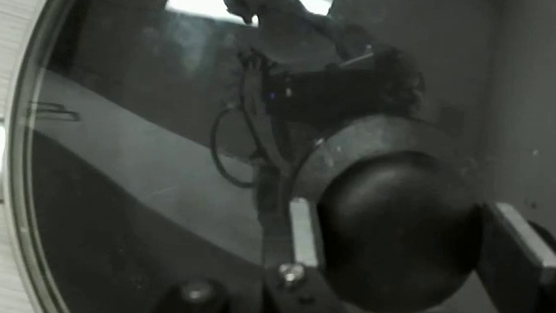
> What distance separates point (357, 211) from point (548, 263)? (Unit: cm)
4.8 centimetres.
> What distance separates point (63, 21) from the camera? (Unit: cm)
19.8 centimetres.
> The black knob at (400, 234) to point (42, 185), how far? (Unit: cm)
12.3 centimetres.
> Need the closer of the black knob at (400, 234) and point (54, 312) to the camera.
The black knob at (400, 234).
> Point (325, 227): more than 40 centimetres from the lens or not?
No.
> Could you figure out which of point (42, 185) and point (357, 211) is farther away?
Point (42, 185).
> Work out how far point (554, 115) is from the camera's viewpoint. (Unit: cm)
19.7 centimetres.
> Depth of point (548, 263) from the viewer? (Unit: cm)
13.1 centimetres.
